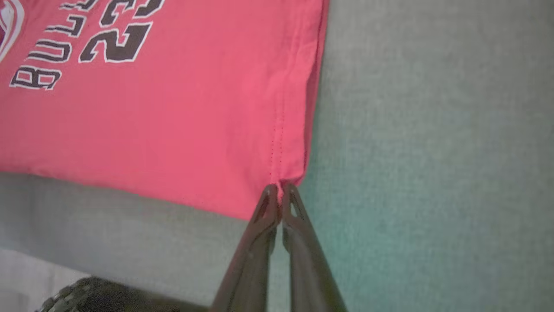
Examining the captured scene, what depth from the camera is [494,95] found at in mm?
127

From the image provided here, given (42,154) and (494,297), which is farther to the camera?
(42,154)

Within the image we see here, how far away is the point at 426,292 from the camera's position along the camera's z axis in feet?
0.426

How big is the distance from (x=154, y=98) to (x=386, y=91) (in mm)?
175

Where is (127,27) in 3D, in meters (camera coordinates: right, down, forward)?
(-0.134, -0.130, 0.183)

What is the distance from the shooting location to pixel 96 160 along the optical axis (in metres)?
0.180

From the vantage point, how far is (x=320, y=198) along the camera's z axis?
0.147 meters

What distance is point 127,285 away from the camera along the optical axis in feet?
0.645

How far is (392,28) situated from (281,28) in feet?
0.255

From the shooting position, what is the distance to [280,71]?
0.145 meters

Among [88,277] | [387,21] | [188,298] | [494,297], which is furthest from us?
[88,277]

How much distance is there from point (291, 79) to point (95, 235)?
0.230 metres

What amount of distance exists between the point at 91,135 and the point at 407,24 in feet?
0.871

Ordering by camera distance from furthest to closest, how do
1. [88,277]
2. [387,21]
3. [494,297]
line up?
[88,277]
[387,21]
[494,297]

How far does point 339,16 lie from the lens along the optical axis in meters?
0.156

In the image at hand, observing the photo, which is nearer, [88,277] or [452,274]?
[452,274]

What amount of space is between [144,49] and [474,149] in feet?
0.832

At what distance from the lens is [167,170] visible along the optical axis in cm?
16.6

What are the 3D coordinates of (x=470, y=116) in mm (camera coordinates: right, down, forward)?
(120, -35, 128)

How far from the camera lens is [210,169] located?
0.157 m

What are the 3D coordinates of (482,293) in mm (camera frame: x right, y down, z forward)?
(123, 72, 122)

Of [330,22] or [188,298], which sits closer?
[330,22]

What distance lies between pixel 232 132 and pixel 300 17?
94 mm
